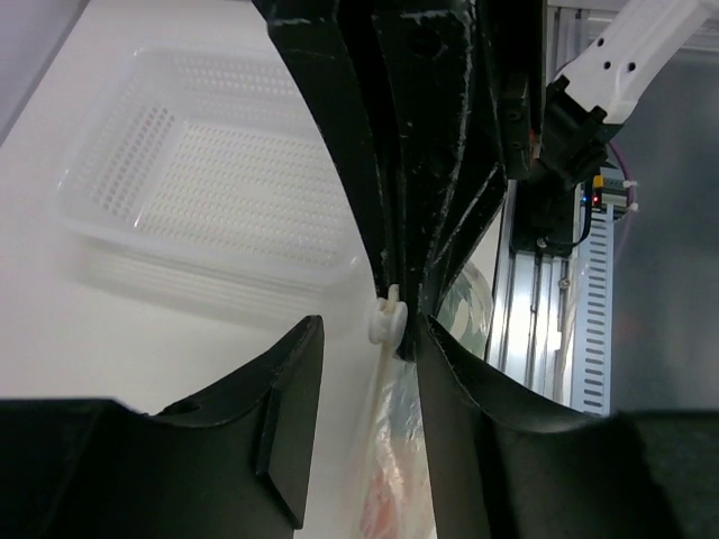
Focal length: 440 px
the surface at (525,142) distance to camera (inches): 5.8
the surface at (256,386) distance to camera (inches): 3.4
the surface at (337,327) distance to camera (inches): 19.5
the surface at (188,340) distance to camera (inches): 19.7
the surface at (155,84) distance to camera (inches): 22.0
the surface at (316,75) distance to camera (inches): 4.5
